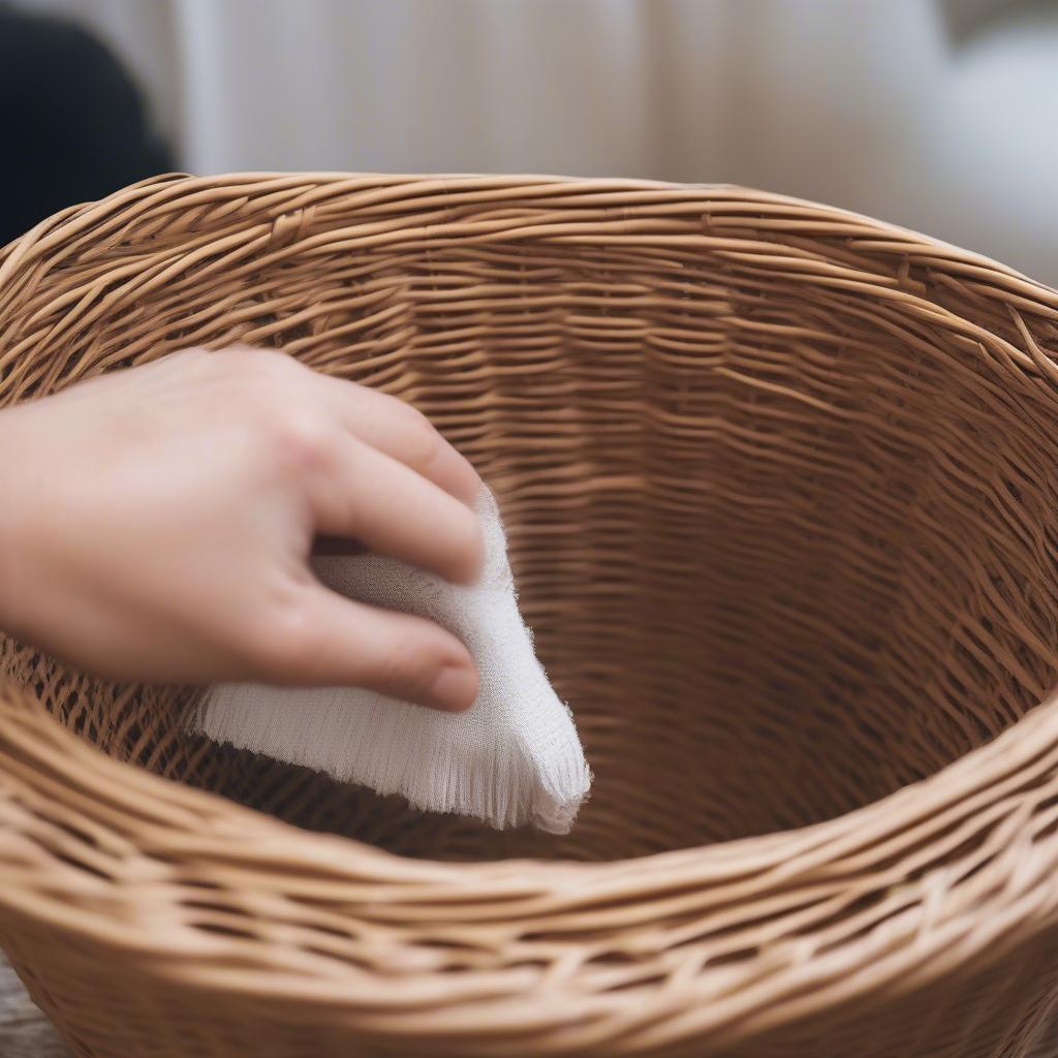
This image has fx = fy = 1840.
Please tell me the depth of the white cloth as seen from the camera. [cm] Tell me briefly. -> 57.7 cm from the camera.
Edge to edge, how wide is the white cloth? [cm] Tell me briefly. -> 11.5 cm, roughly.
